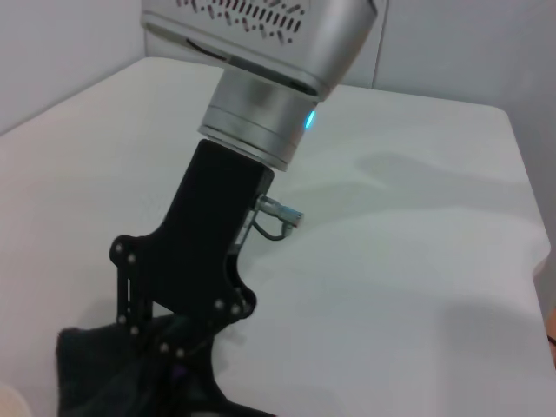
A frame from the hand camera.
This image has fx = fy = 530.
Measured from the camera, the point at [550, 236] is 34.6 inches away.
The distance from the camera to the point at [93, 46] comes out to 29.4 inches.
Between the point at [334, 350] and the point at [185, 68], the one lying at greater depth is the point at [185, 68].
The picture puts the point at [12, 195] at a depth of 19.8 inches.
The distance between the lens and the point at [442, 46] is 31.2 inches.
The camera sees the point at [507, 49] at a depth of 30.3 inches.
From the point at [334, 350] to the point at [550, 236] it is 26.0 inches.
